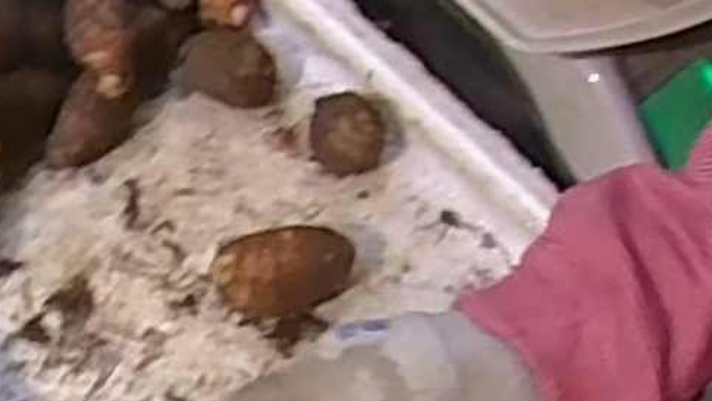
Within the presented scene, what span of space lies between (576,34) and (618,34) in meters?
0.020

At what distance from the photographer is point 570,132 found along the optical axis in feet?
2.055

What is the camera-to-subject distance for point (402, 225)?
24.38 inches

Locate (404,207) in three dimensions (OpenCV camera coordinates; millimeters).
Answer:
(26, 4, 624)

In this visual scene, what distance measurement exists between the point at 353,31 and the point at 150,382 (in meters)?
0.221

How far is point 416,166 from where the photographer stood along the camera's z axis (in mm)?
630

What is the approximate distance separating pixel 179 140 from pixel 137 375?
14.1 cm

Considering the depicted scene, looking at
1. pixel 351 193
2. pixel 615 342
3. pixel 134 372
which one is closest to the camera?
pixel 615 342

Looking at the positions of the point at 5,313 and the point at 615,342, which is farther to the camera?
the point at 5,313

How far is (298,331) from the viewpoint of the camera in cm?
57.9

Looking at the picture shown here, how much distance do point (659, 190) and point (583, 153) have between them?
0.652 ft

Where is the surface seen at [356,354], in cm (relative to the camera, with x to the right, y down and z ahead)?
(0.0, 5.4, 41.1)

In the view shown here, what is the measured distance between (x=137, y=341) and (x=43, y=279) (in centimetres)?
5.9

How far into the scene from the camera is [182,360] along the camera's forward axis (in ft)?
1.862

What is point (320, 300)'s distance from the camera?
593 millimetres

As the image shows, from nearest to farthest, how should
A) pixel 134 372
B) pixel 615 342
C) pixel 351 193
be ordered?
pixel 615 342 < pixel 134 372 < pixel 351 193

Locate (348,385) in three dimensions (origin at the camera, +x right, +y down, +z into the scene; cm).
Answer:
(-0.3, 6.4, 40.7)

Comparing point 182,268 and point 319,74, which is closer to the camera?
point 182,268

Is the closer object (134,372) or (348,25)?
(134,372)

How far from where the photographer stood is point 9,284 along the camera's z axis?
1.909 ft

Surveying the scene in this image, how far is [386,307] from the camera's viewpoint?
590mm

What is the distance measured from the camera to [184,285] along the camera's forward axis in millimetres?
591

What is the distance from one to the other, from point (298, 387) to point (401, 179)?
233mm
